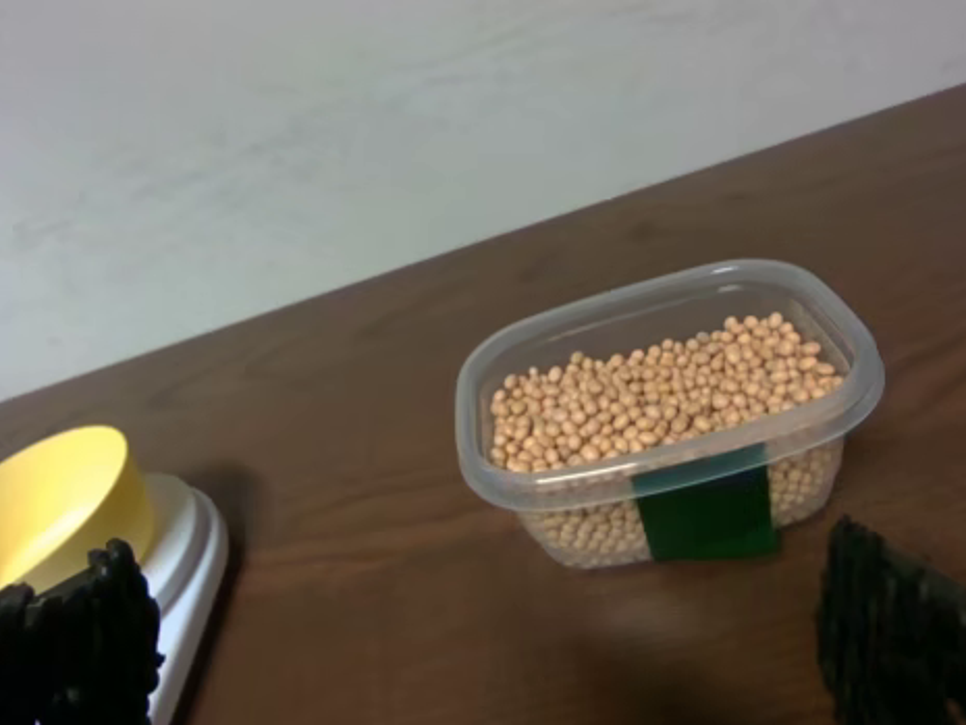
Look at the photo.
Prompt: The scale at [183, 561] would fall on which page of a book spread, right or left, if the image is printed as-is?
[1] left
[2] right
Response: 1

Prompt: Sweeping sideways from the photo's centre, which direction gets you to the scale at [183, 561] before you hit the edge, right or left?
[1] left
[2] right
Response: 1

